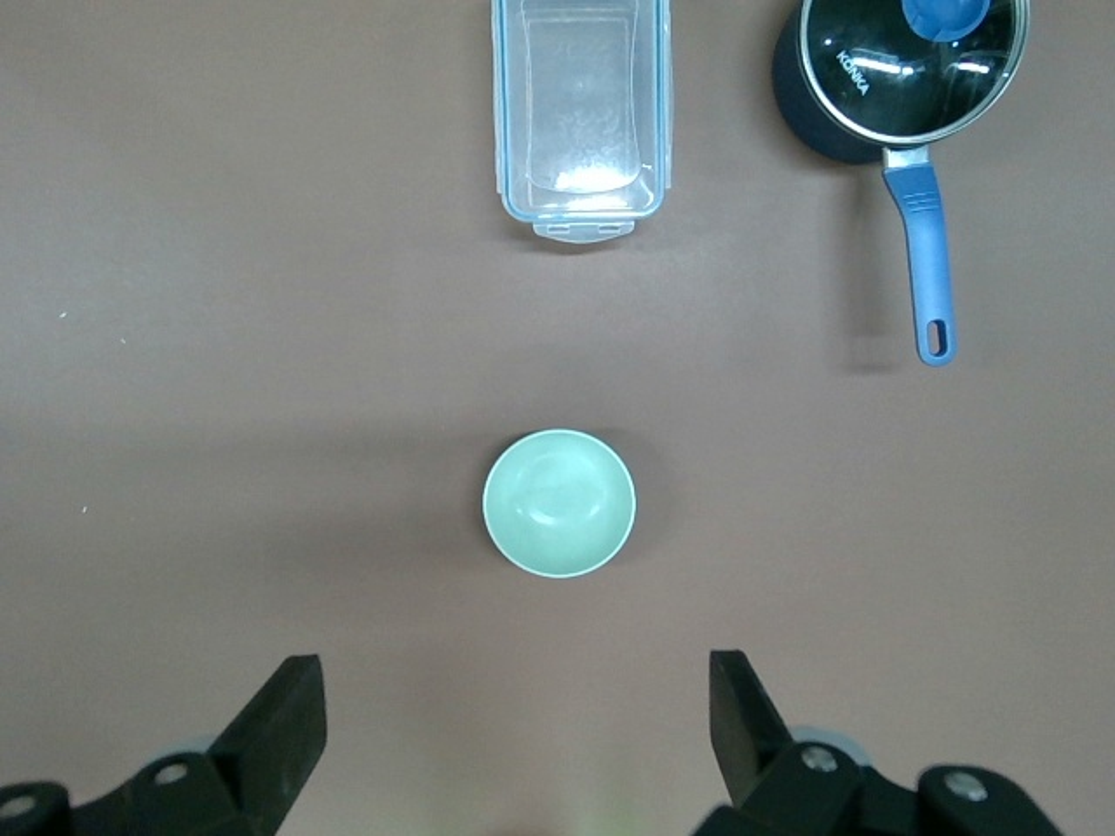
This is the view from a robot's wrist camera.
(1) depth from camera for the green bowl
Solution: Its depth is about 64.4cm.
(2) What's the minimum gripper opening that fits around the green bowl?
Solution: 13.8cm wide.
